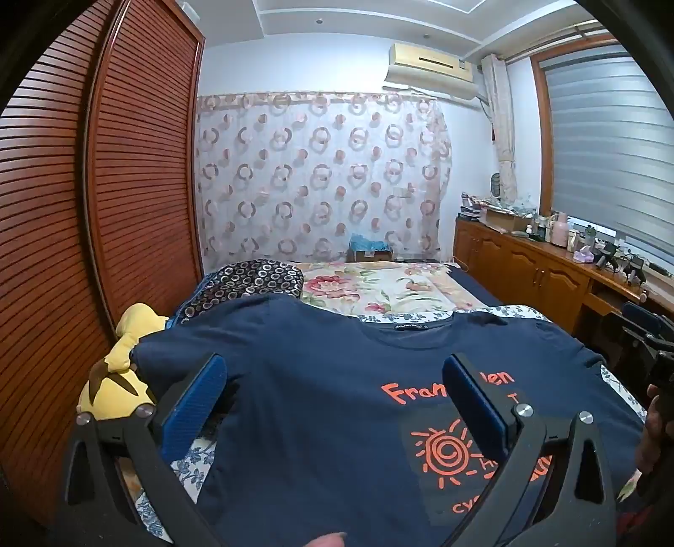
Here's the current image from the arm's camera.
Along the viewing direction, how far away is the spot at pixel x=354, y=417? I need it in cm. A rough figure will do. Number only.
24
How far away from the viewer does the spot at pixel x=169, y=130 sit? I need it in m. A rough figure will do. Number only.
0.80
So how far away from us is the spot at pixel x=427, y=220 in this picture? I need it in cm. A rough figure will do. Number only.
219
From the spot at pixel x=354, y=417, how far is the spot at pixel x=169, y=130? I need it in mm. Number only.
1203
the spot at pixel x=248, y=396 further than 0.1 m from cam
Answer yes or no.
Yes
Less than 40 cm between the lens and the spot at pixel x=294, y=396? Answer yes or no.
Yes
